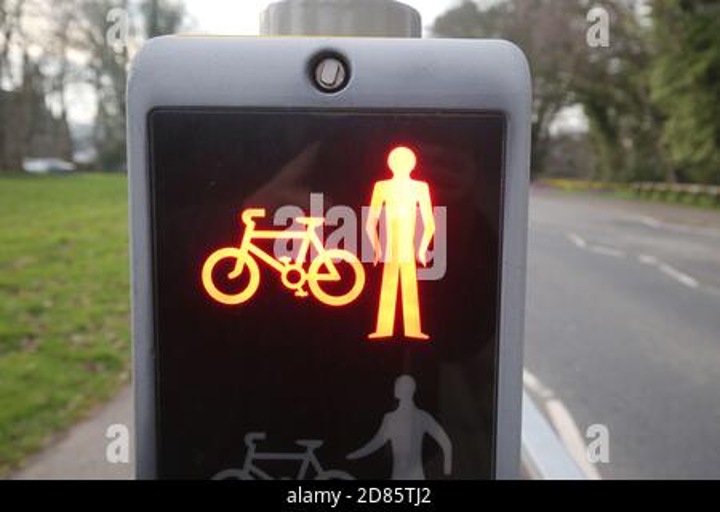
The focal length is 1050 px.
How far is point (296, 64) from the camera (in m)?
0.499
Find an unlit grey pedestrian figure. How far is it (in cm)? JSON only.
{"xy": [407, 436], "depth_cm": 51.1}
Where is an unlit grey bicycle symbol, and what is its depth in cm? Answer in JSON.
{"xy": [300, 456], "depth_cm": 51.5}
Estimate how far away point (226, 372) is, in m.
0.507
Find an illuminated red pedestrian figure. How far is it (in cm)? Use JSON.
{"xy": [400, 242], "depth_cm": 50.0}
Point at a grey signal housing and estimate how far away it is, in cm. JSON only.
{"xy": [365, 88], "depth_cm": 49.5}
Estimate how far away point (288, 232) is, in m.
0.497
